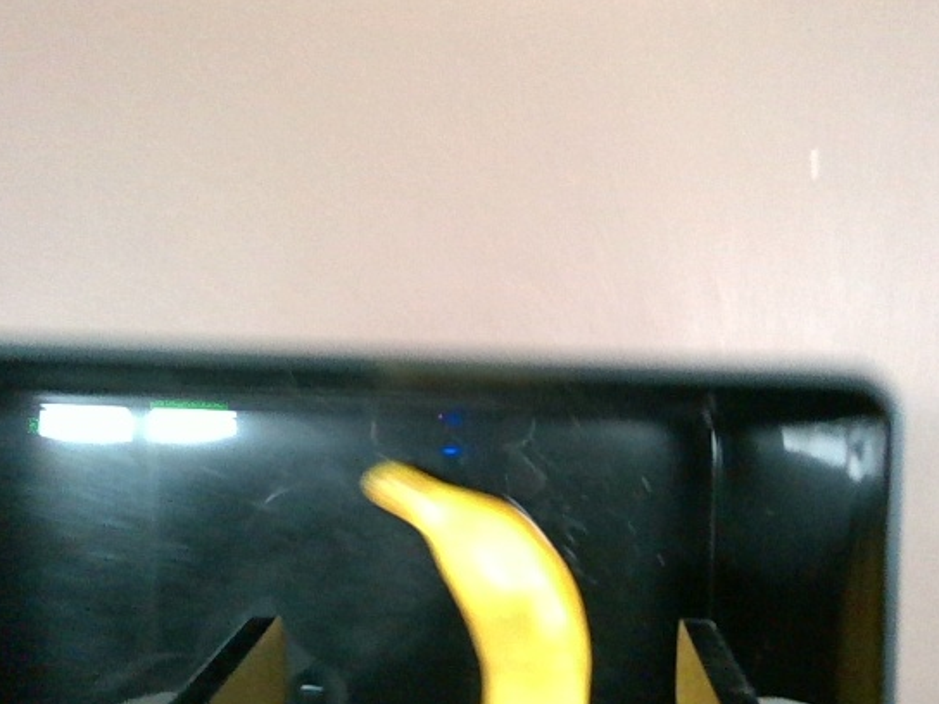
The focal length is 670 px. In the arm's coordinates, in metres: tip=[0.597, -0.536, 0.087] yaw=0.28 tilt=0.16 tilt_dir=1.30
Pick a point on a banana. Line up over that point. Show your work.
Banana: pixel (518, 639)
Spot straight below the gripper: (478, 598)
Error right in the picture ≈ 0.013 m
Error up in the picture ≈ -0.013 m
Picture right, in the arm's axes = (cos(yaw), sin(yaw)) = (cos(0.28), sin(0.28)) = (0.961, 0.276)
Picture up, in the arm's axes = (-sin(yaw), cos(yaw)) = (-0.276, 0.961)
Move = error right * picture right + error up * picture up = 0.013 * (0.961, 0.276) + (-0.013) * (-0.276, 0.961) = (0.016, -0.009) m
New position = tip + move = (0.597, -0.536) + (0.016, -0.009) = (0.613, -0.545) m
Length of the move = sqrt(0.016^2 + (-0.009)^2) = 0.018 m
Lined up to begin with (within 0.02 m)? 0.018 < 0.02, so yes
